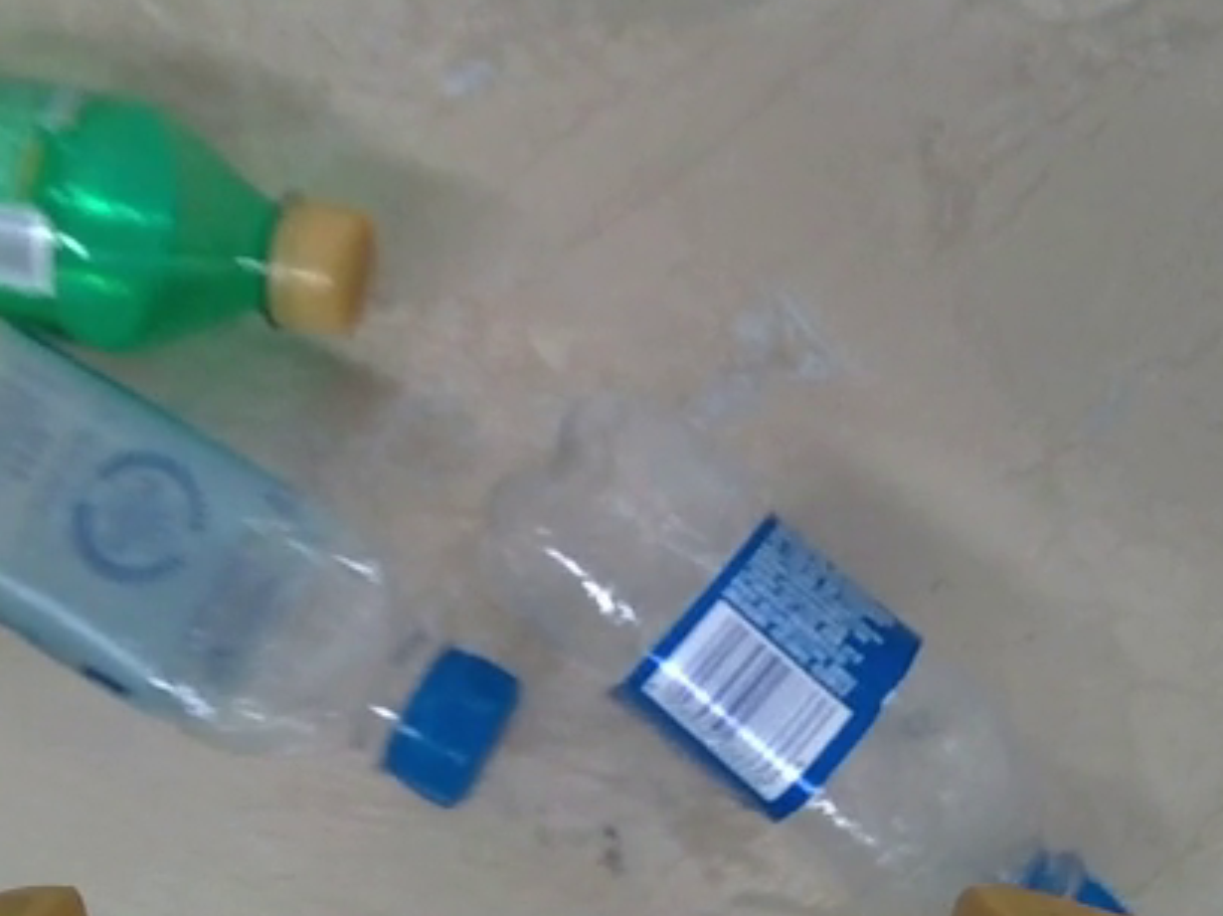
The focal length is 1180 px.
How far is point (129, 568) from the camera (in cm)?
24.3
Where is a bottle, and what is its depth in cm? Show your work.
Position in the image: (43, 204)
Edge pixels: (6, 317), (52, 86)
Size in the image = √((52 − 6)² + (317 − 86)²) = 236 px
True size ≈ 5.4 cm
Depth = focal length × true size / size in the image = 1180 × 5.4 / 236 = 27.0 cm
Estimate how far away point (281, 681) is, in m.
0.247
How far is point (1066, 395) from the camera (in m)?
0.293
